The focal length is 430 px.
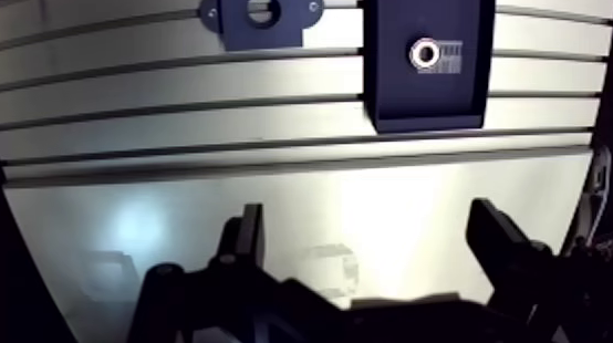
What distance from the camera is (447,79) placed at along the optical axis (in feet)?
1.423

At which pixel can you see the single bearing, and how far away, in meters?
[425,54], 0.418 meters

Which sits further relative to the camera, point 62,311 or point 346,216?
point 62,311

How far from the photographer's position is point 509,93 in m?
0.460

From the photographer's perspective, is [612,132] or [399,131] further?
[612,132]

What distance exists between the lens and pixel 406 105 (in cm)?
44.6

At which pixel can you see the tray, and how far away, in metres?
(425, 100), 0.445 metres

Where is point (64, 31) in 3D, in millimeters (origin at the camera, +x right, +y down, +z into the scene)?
(-257, -149, 382)

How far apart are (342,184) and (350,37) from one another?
167 mm

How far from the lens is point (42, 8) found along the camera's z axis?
362 millimetres

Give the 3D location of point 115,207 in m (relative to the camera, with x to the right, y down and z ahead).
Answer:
(-0.230, 0.044, 0.475)

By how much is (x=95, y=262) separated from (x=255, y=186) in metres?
0.255

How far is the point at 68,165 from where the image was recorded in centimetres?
45.8

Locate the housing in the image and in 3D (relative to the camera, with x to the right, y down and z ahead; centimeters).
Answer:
(273, 31), at (-3.0, -13.0, 38.0)

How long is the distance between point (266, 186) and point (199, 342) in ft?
1.063

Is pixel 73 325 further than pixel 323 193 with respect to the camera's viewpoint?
Yes

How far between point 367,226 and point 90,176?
0.345 m

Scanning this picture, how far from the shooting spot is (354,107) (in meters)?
0.451

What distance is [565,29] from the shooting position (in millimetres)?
417

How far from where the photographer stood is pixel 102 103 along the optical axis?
0.424 metres
